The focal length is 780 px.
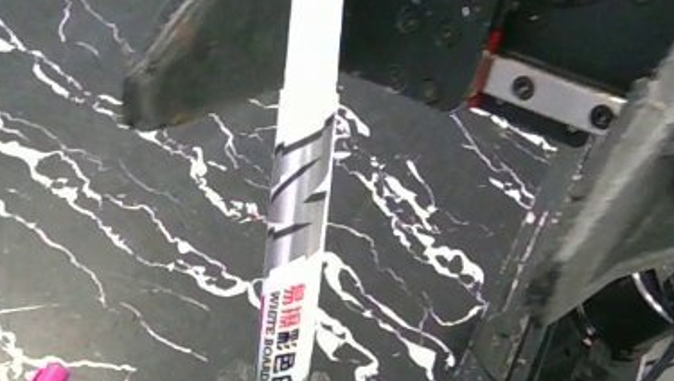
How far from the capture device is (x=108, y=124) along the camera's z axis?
45.4 centimetres

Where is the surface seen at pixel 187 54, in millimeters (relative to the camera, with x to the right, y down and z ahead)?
(-28, -25, 147)

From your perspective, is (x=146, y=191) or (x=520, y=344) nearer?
(x=146, y=191)

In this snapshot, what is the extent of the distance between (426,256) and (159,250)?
177 millimetres

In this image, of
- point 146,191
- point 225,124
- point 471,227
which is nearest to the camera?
point 146,191

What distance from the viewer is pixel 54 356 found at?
36.5 centimetres

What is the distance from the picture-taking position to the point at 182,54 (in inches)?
5.75

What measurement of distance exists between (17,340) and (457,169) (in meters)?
0.325

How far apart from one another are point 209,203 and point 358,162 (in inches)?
4.59

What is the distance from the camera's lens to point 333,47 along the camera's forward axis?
12.8 cm

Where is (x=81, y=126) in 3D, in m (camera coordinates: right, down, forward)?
(-0.147, -0.036, 0.446)

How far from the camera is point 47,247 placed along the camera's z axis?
0.395 m

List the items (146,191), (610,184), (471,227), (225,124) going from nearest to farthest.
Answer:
(610,184), (146,191), (225,124), (471,227)

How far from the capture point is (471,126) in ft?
1.961

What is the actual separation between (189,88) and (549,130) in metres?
0.096

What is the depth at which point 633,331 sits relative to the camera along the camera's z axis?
0.500 m

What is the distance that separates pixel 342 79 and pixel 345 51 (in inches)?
14.09

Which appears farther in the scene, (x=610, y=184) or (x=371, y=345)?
(x=371, y=345)

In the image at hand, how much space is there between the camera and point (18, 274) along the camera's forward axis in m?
0.380

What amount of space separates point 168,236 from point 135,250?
0.070ft

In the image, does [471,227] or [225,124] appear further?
[471,227]

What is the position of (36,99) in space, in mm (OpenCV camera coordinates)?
(-171, -51, 442)

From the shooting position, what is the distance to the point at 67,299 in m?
0.384
